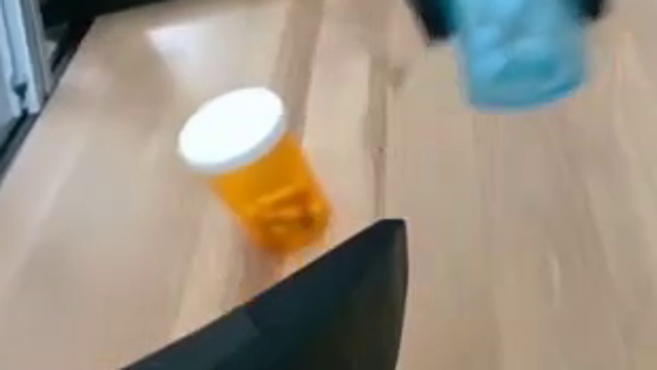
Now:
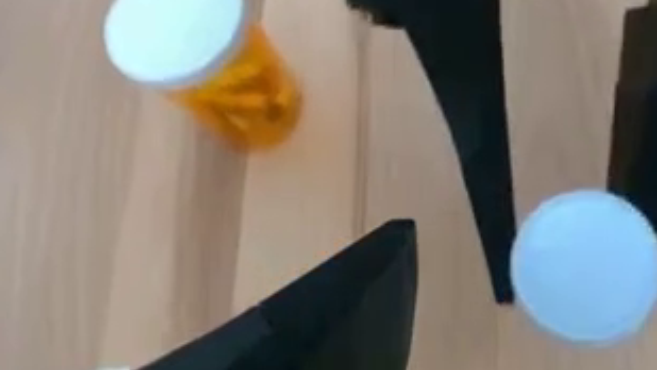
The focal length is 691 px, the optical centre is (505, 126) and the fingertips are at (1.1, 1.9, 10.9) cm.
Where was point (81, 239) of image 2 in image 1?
[140, 341]
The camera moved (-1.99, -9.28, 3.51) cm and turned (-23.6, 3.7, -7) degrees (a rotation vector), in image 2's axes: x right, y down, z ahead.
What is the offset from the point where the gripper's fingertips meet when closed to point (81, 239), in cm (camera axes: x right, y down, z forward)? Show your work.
Match in image 1: (140, 341)
Lens distortion: small
With the camera's turn undone = (140, 341) rotated by (23.6, -3.7, 7) degrees = (85, 4)
Disparity in y = 4 - 239 = -235 px
Pixels from centre = 4 - 126 = -122 px
Depth = (focal length * move down - pixels from centre * move ahead) / disparity = (691 * (-9.28) - (-122) * 3.51) / (-235) = (-6412.48 - (-428.22)) / (-235) = -5984.26 / (-235) = 25.5 cm
Right of the camera ~ -15.9 cm
Down from the camera ~ 4.2 cm
Offset = (right, down, depth) - fingertips = (-15.9, 4.2, 25.5) - (1.1, 1.9, 10.9) = (-17.0, 2.3, 14.6) cm
Between the fingers? no
